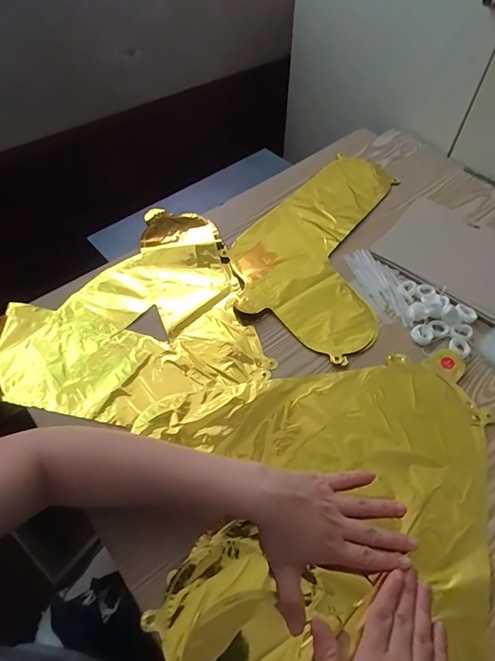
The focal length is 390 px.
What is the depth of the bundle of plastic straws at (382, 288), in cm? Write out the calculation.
Endpoints: (351, 254), (409, 325)
Real size ≈ 12.7 cm
Apparent size = sqrt((409 - 351)^2 + (325 - 254)^2) = 92 px
Distance = focal length * real size / apparent size = 390 * 12.7 / 92 = 53.8 cm
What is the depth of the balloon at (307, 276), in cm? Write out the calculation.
Endpoints: (337, 155), (337, 365)
Real size ≈ 32.2 cm
Apparent size = 365 - 155 = 210 px
Distance = focal length * real size / apparent size = 390 * 32.2 / 210 = 59.8 cm
